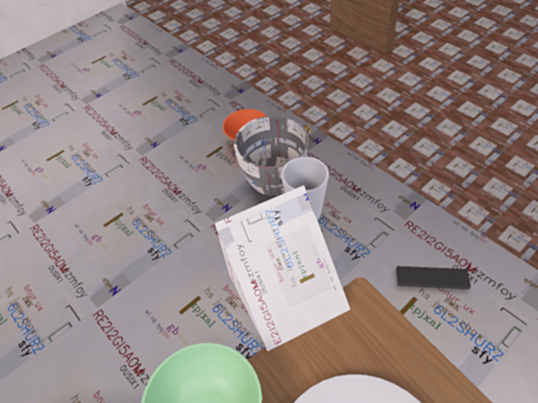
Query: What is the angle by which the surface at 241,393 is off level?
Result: about 44 deg
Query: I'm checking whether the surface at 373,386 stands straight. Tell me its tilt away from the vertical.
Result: about 74 deg
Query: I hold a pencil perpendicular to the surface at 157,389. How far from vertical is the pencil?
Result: about 67 deg
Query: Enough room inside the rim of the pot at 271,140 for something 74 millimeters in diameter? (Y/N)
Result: Y
